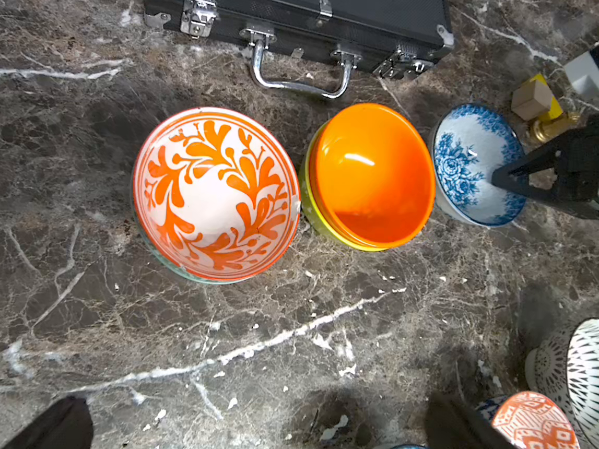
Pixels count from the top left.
Q: The metal handle @ <278, 85>: offset from the fingertips, in the hand frame? Reply in plain English.
A: 1.9 centimetres to the right, 3.9 centimetres up and 29.0 centimetres forward, relative to the hand.
Q: Would the grey-green bowl @ <195, 278> remain out ahead of the end effector after it moves 6.8 centimetres forward?
A: Yes.
Q: How far must the arm move sideways so the gripper is aligned with the grey-green bowl @ <195, 278>? Tell me briefly.
A: Just about 3.9 centimetres to the left.
